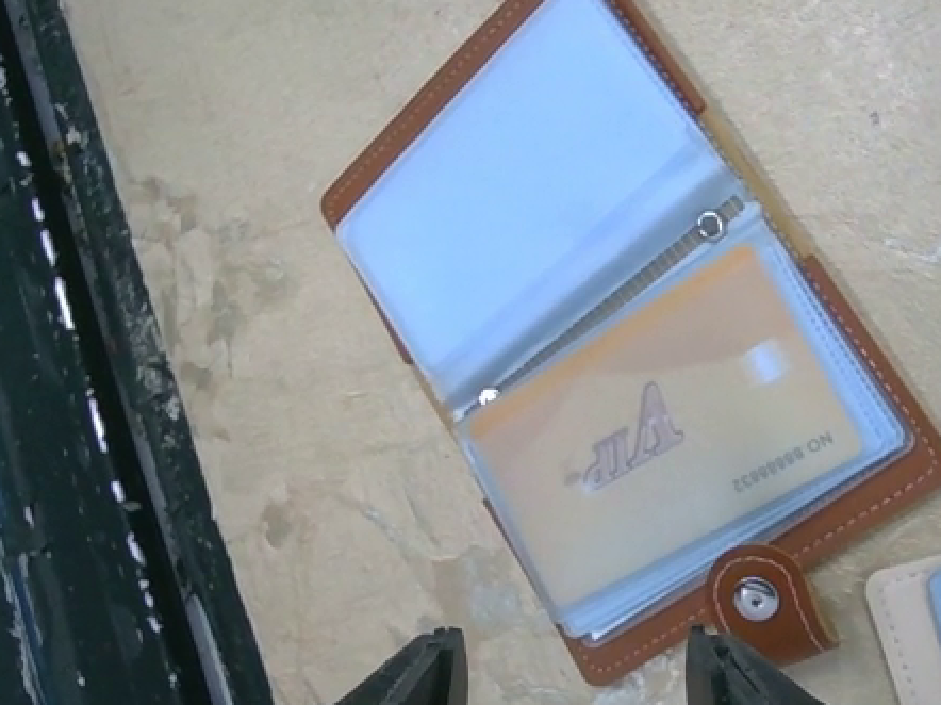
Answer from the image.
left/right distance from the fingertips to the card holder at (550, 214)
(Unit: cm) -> left 0.8 cm
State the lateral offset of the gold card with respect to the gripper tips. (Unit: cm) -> right 2.4 cm
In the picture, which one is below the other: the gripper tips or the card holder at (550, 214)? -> the gripper tips
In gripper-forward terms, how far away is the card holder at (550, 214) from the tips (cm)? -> 11.5 cm
